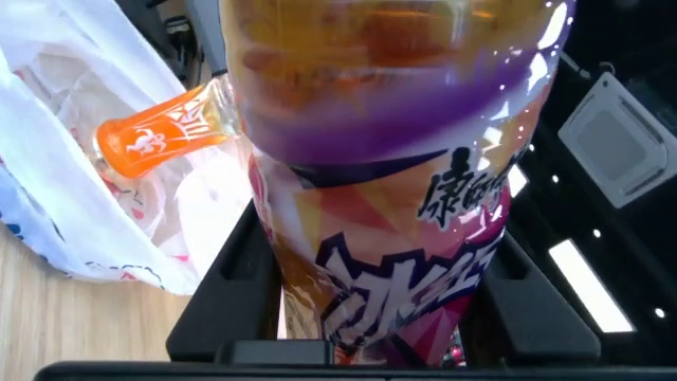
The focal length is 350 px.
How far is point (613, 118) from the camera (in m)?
2.934
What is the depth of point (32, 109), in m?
0.239
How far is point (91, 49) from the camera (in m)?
0.384
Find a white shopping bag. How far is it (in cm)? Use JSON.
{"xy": [86, 74], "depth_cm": 40.5}
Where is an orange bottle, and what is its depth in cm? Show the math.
Position in the image: (188, 123)
Endpoints: (155, 106), (175, 156)
Size in pixels = sqrt((175 - 155)^2 + (156 - 106)^2) = 54 px
Real size ≈ 5.7 cm
Depth = focal length * real size / size in pixels = 350 * 5.7 / 54 = 36.9 cm
